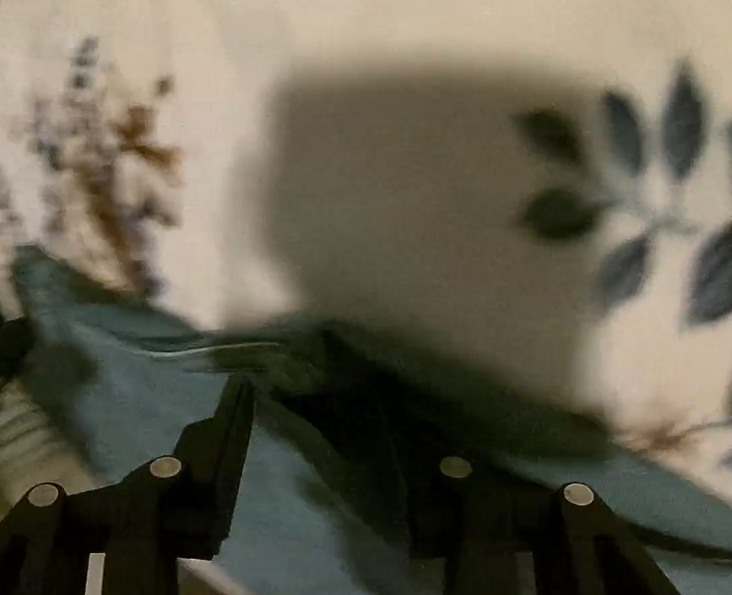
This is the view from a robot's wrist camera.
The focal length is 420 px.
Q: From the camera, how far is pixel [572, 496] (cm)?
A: Maybe 6.8 cm.
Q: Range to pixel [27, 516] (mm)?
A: Roughly 49 mm.
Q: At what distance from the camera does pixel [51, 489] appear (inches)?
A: 2.2 in, roughly.
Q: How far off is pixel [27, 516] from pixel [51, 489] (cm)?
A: 0.9 cm
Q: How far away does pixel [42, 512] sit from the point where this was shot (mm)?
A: About 51 mm from the camera.
